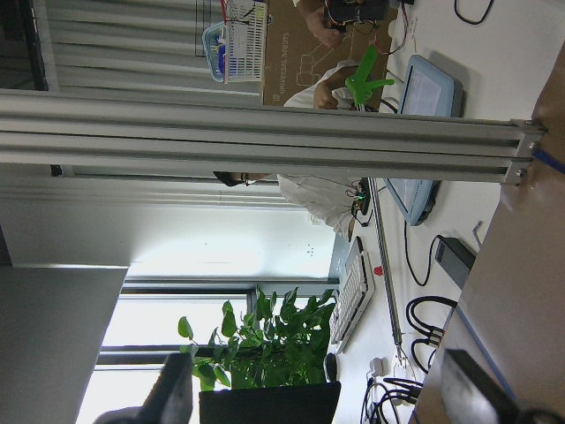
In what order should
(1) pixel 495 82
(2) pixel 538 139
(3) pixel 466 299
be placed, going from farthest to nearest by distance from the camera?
(1) pixel 495 82 > (3) pixel 466 299 > (2) pixel 538 139

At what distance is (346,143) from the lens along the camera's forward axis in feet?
1.308

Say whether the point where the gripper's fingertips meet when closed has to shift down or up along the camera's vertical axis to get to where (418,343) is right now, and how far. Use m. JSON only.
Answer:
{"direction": "down", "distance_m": 0.183}

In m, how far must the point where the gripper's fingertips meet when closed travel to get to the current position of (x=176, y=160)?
0.279

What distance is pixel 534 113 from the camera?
0.426 m

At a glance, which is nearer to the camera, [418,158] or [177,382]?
[177,382]

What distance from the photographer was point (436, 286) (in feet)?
2.544

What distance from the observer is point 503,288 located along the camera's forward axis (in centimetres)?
47.5

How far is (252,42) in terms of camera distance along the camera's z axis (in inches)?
94.96

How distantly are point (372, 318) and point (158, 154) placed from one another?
885 mm

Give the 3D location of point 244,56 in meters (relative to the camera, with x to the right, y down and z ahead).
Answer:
(-0.235, -0.930, 2.449)

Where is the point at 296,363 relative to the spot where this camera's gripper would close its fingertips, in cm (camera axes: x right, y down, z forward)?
(7.1, 100.7, 272.6)

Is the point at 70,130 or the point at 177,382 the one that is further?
the point at 70,130

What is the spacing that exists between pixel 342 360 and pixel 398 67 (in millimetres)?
957

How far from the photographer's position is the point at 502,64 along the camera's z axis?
605 mm

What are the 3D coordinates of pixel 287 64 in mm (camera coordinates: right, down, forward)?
(17, -845, 2360)

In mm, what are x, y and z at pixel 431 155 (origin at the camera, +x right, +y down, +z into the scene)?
(148, -57, 415)

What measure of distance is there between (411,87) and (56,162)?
2.271 feet

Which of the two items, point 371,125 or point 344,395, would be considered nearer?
point 371,125

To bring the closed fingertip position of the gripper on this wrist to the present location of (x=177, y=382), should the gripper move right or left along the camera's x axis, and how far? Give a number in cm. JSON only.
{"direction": "left", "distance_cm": 4.5}

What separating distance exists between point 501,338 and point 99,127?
1.594 feet

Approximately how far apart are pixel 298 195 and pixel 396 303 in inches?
29.73

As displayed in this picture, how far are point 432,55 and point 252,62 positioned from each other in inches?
71.37

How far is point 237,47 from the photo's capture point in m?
2.419

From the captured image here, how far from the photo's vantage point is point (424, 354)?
750 mm

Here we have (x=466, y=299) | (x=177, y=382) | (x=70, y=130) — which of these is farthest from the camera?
(x=466, y=299)

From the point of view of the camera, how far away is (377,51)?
1089mm
